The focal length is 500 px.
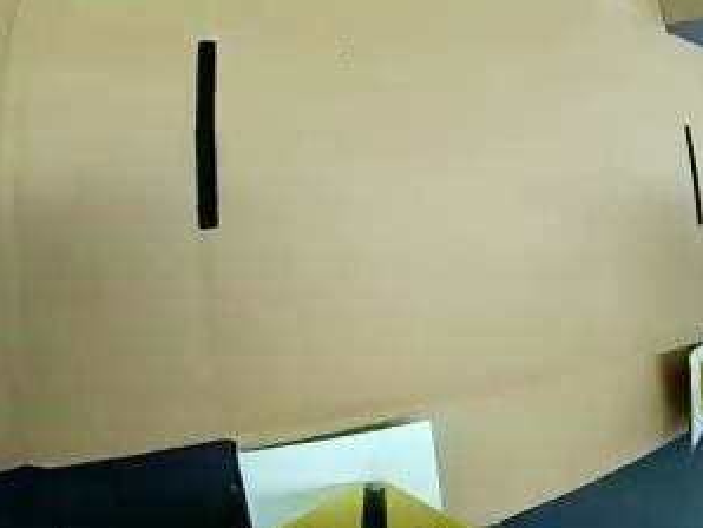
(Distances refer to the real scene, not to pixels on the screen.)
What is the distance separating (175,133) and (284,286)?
43mm

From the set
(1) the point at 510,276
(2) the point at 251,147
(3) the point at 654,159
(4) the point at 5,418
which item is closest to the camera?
(4) the point at 5,418

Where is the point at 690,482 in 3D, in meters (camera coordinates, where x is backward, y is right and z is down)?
(-0.155, 0.139, 0.087)

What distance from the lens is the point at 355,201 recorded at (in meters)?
0.12

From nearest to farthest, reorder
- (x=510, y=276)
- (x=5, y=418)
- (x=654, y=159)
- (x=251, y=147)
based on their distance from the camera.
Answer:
1. (x=5, y=418)
2. (x=251, y=147)
3. (x=510, y=276)
4. (x=654, y=159)

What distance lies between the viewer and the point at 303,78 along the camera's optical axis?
0.392ft

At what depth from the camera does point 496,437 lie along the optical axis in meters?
0.12

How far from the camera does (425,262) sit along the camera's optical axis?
0.12m

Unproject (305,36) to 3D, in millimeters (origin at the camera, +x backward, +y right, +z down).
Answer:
(-122, -13, -60)

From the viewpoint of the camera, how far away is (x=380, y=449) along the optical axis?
109mm

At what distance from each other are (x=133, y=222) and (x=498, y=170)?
0.321 feet

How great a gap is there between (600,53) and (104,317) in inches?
7.51

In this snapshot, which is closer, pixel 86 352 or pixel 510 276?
pixel 86 352

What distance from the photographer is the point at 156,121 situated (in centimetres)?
10.5

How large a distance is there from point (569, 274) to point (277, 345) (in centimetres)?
9.0

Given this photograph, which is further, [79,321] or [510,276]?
[510,276]

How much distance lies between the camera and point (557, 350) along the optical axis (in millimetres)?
134

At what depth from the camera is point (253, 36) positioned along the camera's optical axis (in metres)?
0.12

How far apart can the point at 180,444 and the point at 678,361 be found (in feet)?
0.56

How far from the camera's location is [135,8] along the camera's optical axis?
10.6 cm

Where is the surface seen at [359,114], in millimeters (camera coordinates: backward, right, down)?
(-124, 2, -38)

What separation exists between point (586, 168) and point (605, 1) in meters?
0.10
